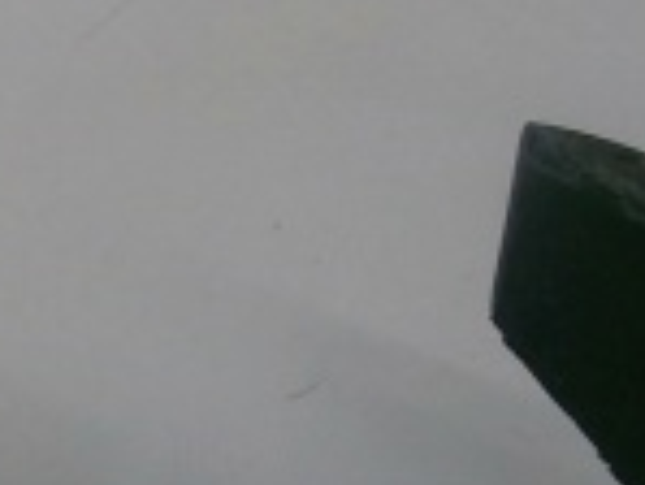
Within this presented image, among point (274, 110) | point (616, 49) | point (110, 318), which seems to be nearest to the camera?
point (110, 318)

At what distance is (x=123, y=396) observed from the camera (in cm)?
16.3

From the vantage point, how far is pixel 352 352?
175 mm

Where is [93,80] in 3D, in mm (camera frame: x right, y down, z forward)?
(-57, -40, 228)

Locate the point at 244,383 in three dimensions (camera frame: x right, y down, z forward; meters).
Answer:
(-0.014, 0.024, 0.168)

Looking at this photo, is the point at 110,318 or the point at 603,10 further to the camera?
the point at 603,10

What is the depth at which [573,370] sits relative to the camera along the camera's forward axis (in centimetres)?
9.9

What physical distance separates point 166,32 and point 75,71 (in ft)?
0.093

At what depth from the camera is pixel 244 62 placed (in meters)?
0.237

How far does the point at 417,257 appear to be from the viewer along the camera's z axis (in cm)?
19.3

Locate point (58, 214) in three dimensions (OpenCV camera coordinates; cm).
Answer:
(-5.6, -0.6, 19.4)

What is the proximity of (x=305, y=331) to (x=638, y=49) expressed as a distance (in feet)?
0.401

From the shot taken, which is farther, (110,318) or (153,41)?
(153,41)

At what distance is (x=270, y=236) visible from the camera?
0.635ft

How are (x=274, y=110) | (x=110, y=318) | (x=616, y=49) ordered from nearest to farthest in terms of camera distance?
(x=110, y=318) → (x=274, y=110) → (x=616, y=49)

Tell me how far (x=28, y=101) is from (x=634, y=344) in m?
0.169

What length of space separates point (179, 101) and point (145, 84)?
0.011 metres

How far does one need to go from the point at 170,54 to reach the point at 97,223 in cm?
6.4

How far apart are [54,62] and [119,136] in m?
0.037

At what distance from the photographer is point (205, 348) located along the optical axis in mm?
172

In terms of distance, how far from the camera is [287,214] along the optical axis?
0.199 m

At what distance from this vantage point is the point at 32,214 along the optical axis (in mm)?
193
